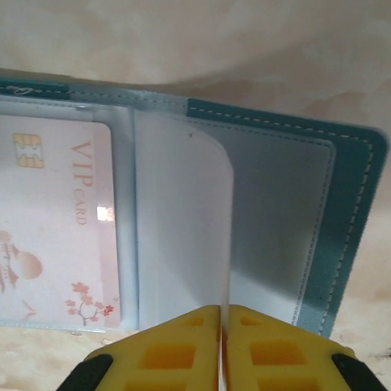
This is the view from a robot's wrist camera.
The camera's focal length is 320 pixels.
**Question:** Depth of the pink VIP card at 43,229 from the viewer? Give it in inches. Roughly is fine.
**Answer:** ~5in

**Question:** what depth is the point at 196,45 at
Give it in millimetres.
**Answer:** ~102mm

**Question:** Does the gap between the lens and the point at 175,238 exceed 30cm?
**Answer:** no

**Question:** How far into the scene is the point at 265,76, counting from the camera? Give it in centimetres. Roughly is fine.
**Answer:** ~10cm

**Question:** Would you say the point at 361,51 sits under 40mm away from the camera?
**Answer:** no

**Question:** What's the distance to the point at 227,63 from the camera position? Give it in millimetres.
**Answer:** ~103mm

